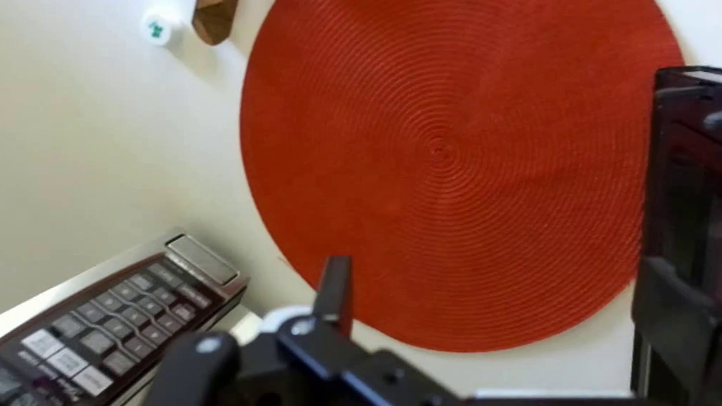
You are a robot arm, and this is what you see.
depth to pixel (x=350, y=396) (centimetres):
9.0
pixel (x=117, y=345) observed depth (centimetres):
36.9
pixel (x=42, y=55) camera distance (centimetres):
54.5
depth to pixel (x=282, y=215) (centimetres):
50.6
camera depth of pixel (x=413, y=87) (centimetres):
43.8
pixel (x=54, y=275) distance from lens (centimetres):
61.9
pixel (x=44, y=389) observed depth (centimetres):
32.3
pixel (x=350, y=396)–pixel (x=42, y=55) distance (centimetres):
57.8
